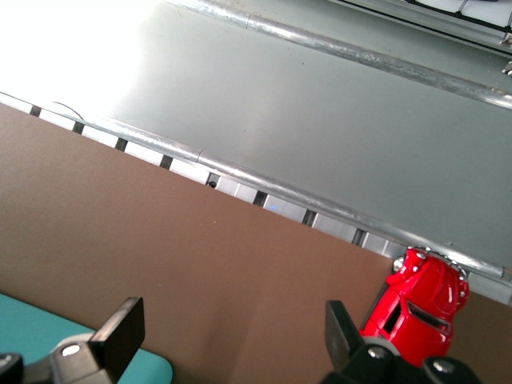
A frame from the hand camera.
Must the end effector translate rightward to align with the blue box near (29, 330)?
No.
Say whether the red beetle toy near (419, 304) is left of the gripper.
No.
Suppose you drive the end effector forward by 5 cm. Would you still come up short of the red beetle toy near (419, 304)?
No.
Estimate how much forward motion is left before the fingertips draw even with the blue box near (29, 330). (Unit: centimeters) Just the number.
4.3
